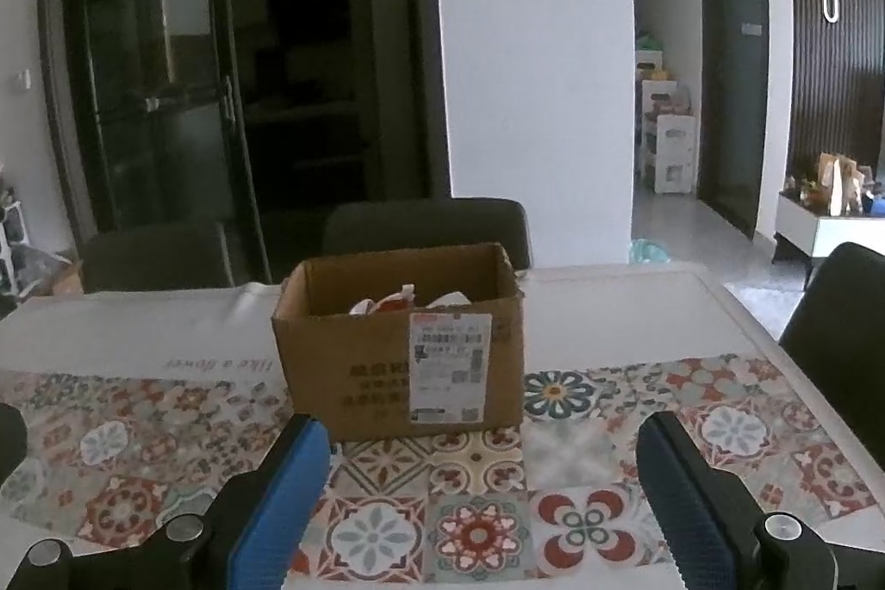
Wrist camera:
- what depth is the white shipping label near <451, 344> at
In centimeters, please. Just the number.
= 48.9
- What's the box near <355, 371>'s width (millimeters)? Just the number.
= 231
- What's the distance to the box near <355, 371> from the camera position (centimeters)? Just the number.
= 49.1
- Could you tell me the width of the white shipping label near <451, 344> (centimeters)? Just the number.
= 7.4
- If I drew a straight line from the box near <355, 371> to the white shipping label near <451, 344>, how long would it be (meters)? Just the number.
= 0.096
